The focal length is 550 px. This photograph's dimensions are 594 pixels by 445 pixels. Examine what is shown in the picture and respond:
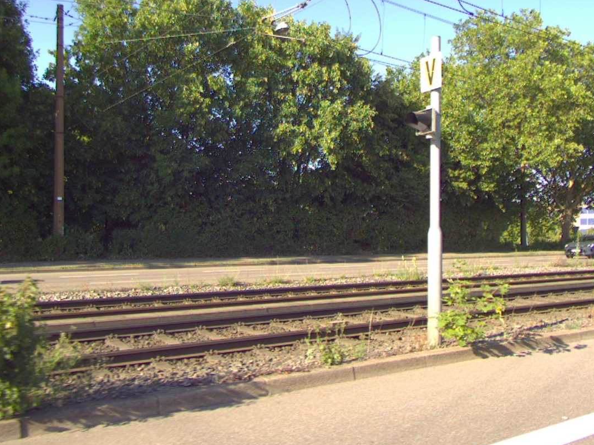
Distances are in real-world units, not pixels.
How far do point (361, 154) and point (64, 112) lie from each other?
58.7ft

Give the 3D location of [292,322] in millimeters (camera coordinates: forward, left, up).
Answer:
(8548, 88, -1489)

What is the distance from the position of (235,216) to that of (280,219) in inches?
118

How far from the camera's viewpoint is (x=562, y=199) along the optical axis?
5554cm

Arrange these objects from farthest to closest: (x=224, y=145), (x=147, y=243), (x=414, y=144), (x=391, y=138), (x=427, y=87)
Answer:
(x=414, y=144)
(x=391, y=138)
(x=224, y=145)
(x=147, y=243)
(x=427, y=87)

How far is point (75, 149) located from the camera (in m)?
26.6

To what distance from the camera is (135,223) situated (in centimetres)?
2919

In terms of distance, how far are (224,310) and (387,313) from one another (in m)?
2.87

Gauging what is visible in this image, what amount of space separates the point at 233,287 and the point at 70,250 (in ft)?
52.5

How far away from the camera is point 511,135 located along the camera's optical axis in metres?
49.9

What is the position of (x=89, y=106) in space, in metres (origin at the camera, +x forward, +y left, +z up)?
(31.14, 12.29, 6.65)

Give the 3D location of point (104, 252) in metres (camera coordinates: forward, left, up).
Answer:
(26.18, 9.55, -1.44)

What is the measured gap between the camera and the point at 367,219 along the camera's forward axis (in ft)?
122

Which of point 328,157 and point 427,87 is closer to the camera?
point 427,87

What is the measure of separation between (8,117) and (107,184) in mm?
6396

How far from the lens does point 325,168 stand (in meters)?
35.0

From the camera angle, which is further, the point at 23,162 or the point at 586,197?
the point at 586,197

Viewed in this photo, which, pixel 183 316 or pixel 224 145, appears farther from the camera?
pixel 224 145

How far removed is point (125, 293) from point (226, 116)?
82.4 ft

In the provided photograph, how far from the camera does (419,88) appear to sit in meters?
6.99

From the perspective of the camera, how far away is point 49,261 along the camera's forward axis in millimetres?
21424

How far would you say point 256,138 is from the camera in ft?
108

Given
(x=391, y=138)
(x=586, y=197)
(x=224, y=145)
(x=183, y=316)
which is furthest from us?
(x=586, y=197)
